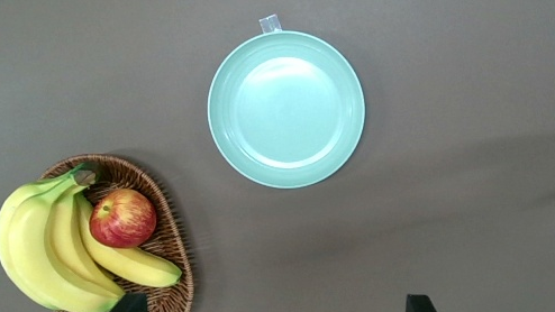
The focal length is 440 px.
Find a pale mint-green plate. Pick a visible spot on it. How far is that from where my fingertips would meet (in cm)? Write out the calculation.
Where the fingertips would meet: at (278, 304), depth ≈ 16.4 cm
Pale mint-green plate: at (285, 100), depth ≈ 56.5 cm
Forward = object depth - fingertip depth = 56.5 - 16.4 = 40.1 cm
Right of the fingertips ≈ -1.5 cm
Down from the fingertips ≈ -11.3 cm
Straight-line distance = √(forward² + right² + down²) = √(40.1² + (-1.5)² + (-11.3)²) = 41.7 cm
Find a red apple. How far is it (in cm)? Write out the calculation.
Location: (124, 219)
Edges: (91, 218), (155, 218)
Size in the image = 155 - 91 = 64 px
Actual size ≈ 7.6 cm
Depth = focal length · actual size / size in the image = 440 · 7.6 / 64 = 52.2 cm
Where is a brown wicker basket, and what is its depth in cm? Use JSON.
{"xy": [169, 303], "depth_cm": 59.9}
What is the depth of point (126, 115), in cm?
58.5
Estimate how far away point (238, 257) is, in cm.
59.8
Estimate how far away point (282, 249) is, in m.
0.593
